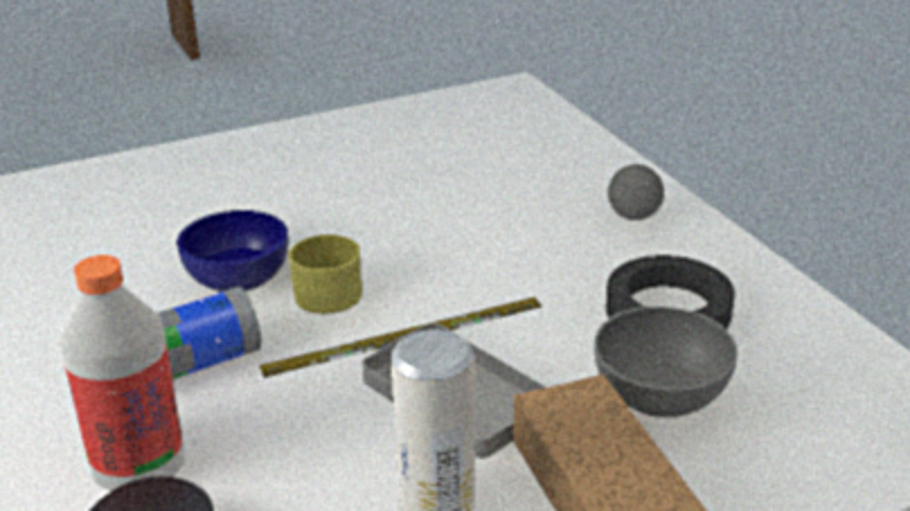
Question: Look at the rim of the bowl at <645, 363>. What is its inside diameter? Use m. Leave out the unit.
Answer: 0.106

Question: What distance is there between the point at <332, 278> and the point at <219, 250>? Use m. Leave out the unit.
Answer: 0.155

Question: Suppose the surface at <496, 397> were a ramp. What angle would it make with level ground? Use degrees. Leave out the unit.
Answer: 0

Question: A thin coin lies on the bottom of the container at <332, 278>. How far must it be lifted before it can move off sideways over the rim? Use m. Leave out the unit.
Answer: 0.042

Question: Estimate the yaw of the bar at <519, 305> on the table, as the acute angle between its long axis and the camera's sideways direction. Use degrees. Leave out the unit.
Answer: 22

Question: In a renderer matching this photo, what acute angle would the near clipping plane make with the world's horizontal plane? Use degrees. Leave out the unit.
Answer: 59

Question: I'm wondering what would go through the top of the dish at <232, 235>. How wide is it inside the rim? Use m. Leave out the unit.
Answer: 0.090

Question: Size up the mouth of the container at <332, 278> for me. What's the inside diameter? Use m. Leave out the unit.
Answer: 0.058

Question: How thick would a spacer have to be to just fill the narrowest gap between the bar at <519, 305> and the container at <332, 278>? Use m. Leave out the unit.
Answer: 0.052

